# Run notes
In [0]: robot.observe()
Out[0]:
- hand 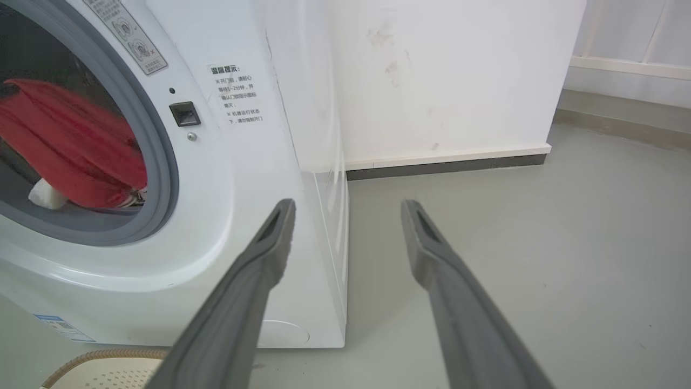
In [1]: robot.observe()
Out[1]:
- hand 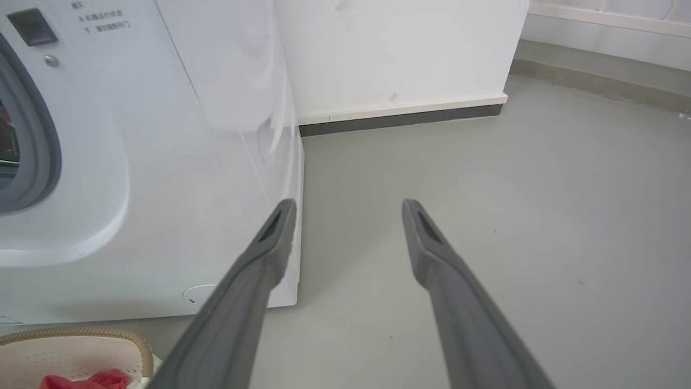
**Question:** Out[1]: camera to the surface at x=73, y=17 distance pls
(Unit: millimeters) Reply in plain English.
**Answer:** Looking through the camera, the surface at x=73, y=17 is about 157 mm away.

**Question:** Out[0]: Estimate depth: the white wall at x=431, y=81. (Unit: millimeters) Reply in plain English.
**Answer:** Looking through the camera, the white wall at x=431, y=81 is about 788 mm away.

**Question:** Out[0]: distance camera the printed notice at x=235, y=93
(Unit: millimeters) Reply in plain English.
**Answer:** The printed notice at x=235, y=93 is at a depth of 222 mm.

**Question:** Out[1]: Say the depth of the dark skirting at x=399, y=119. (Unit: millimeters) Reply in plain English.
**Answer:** The dark skirting at x=399, y=119 has a depth from the camera of 922 mm.

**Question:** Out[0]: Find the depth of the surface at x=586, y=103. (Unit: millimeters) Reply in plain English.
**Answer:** The surface at x=586, y=103 has a depth from the camera of 1169 mm.

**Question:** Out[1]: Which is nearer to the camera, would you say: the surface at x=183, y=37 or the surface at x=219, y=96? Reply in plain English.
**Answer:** Comparing how far the surface at x=183, y=37 and the surface at x=219, y=96 are from the camera, the nearer is the surface at x=183, y=37.

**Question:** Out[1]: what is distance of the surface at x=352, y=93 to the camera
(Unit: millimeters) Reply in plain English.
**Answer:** The surface at x=352, y=93 sits 849 mm from the camera.

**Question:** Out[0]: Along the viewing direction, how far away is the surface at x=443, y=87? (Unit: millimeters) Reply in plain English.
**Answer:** The surface at x=443, y=87 has a depth from the camera of 795 mm.

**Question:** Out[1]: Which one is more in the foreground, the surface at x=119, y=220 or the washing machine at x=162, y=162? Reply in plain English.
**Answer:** Of the surface at x=119, y=220 and the washing machine at x=162, y=162, the one in front from the camera's view is the washing machine at x=162, y=162.

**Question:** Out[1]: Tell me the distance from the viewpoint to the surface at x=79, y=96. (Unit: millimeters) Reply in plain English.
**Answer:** Seen from the camera, the surface at x=79, y=96 lies at a depth of 211 mm.

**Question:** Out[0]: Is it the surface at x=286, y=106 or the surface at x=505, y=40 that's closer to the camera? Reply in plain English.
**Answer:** Comparing how far the surface at x=286, y=106 and the surface at x=505, y=40 are from the camera, the nearer is the surface at x=286, y=106.

